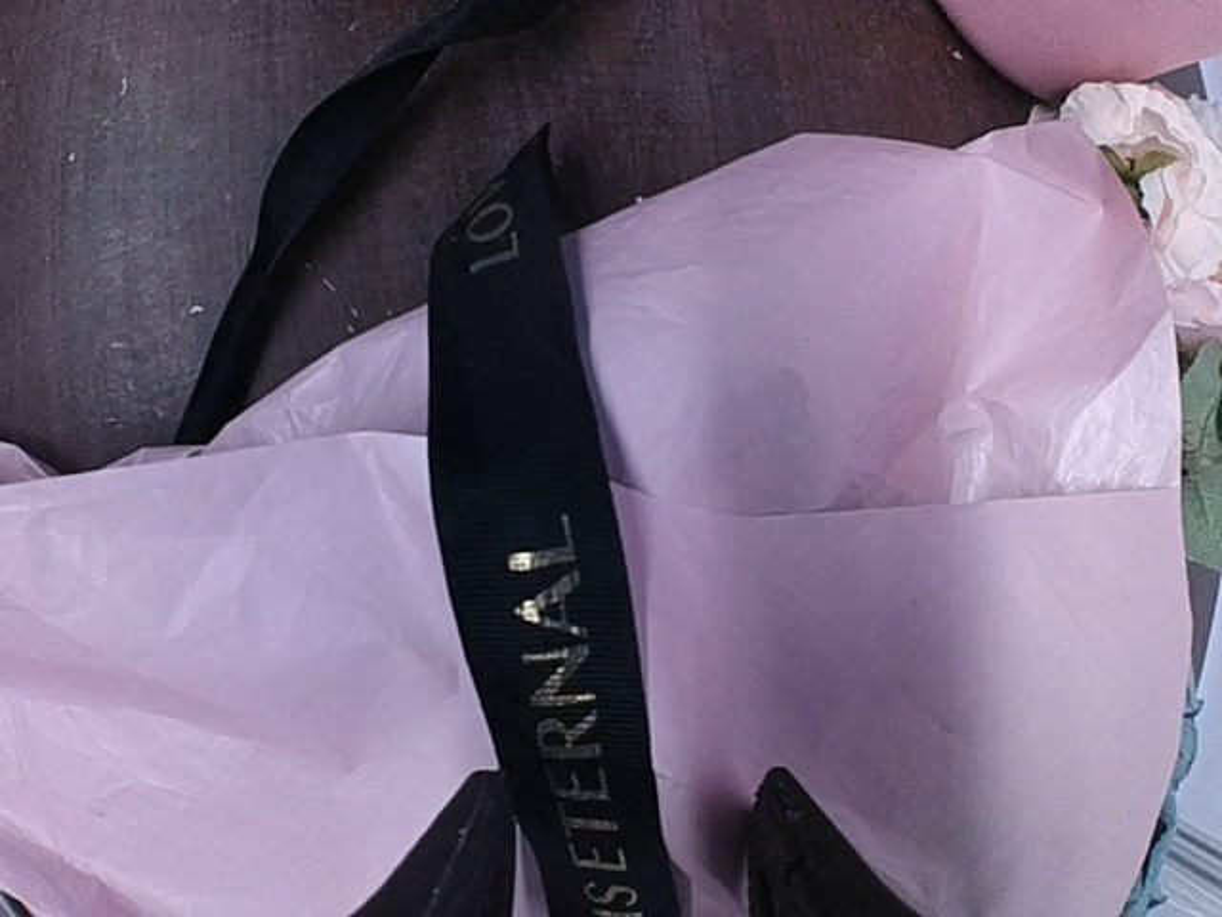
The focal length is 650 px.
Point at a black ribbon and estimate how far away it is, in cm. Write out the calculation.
Position in the image: (531, 553)
Endpoints: (444, 555), (615, 523)
Span in the image = sqrt((615 - 444)^2 + (555 - 523)^2) = 174 px
Real span: about 2.5 cm
Depth = focal length * real span / span in the image = 650 * 2.5 / 174 = 9.3 cm
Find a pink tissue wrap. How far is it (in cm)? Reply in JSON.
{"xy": [881, 358], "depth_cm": 11.4}
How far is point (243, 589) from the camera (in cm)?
8.8
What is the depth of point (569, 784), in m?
0.09
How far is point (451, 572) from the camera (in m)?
0.09
